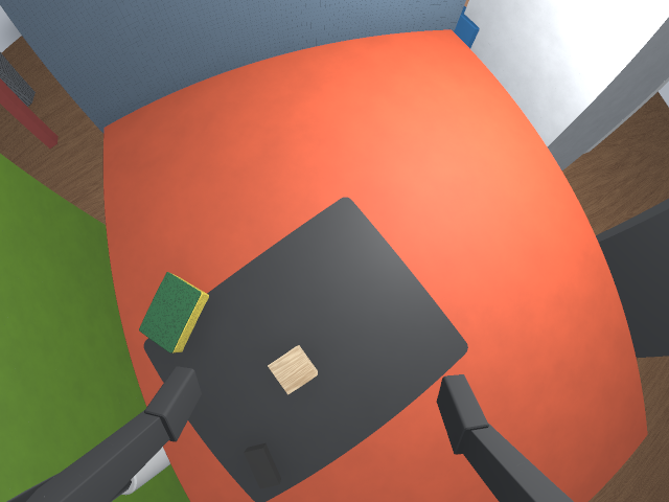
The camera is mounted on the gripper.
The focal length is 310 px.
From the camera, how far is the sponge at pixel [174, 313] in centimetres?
37cm
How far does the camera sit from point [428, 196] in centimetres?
47cm
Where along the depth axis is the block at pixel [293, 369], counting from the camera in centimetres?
35cm
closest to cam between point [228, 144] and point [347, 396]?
Point [347, 396]
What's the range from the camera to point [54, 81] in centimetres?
138cm
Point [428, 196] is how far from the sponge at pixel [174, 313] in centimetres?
42cm
